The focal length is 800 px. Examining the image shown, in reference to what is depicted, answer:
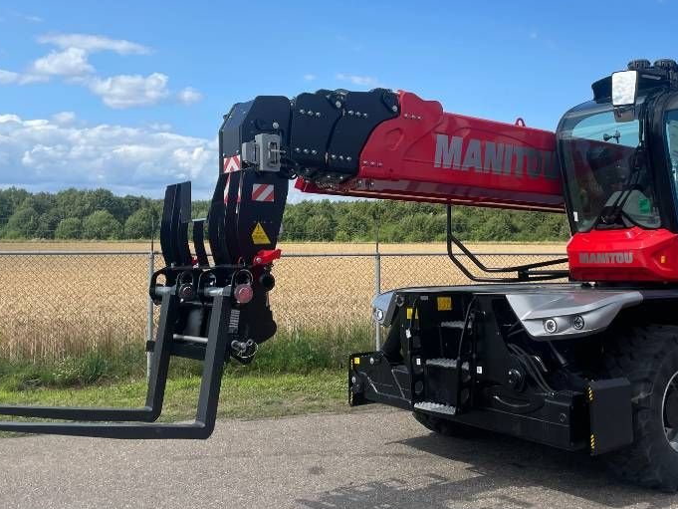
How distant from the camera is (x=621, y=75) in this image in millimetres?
6176

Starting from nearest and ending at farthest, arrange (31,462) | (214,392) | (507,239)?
(214,392)
(31,462)
(507,239)

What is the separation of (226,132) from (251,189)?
0.60m

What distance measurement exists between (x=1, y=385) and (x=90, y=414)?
5.57 metres

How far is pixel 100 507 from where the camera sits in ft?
18.6

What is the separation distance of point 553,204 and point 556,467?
2.36m

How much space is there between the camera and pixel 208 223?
5468 mm

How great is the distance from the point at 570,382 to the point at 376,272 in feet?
18.6

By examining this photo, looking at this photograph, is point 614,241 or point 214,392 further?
point 614,241

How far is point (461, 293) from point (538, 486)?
1538 millimetres

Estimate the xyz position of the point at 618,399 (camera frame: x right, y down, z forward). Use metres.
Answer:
(1.90, 0.99, 5.36)

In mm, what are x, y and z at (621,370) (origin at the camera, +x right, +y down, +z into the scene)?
(2043, 836, 5707)

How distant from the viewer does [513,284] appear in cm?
769

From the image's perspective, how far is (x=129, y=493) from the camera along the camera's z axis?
19.6 feet

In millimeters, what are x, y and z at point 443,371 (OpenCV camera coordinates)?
(816, 905, 6243)

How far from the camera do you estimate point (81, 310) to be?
13.5 m

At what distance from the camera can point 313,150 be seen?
5.56 meters

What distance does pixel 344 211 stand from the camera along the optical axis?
11.2 m

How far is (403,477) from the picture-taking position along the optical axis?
6255 millimetres

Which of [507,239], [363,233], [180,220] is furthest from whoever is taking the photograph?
[363,233]

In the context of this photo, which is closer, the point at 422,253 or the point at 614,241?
the point at 614,241

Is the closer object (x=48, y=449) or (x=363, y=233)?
(x=48, y=449)

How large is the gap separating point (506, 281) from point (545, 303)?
2.36 metres
